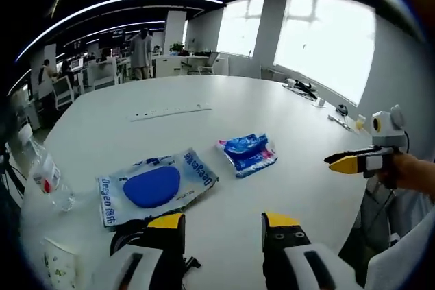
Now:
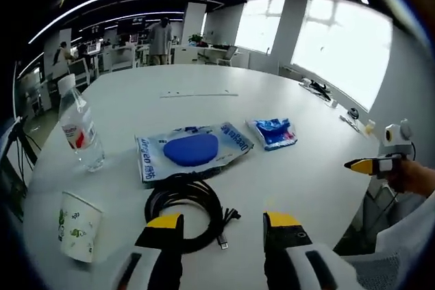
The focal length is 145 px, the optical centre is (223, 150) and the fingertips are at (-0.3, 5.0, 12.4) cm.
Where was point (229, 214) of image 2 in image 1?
[189, 262]
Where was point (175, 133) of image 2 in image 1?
[136, 168]
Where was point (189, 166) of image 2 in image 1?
[148, 208]
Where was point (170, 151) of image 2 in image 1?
[129, 191]
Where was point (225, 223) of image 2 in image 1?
[185, 270]
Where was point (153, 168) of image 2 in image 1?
[113, 212]
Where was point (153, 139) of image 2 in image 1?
[114, 177]
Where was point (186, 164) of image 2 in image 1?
[146, 205]
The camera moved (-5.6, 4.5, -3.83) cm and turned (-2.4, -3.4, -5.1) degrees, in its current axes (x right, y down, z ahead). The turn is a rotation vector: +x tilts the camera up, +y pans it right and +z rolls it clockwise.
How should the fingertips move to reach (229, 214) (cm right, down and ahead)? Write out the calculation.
Same point in image 1: (189, 262)
Lens distortion: too large to triangulate
Estimated depth ≈ 18.6 cm
Right of the camera ≈ 0.9 cm
Down from the camera ≈ 8.7 cm
Offset = (right, down, depth) - fingertips = (0.9, 8.7, 18.6) - (-0.3, 5.0, 12.4) = (1.2, 3.7, 6.2) cm
Is that point where the fingertips would close? no
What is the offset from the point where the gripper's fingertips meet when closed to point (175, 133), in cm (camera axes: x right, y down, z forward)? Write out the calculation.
Same point in image 1: (136, 168)
Lens distortion: too large to triangulate
Estimated depth ≈ 29.0 cm
Right of the camera ≈ -10.0 cm
Down from the camera ≈ -3.7 cm
Offset = (right, down, depth) - fingertips = (-10.0, -3.7, 29.0) - (-0.3, 5.0, 12.4) = (-9.7, -8.7, 16.6) cm
Is that point where the fingertips would close? no
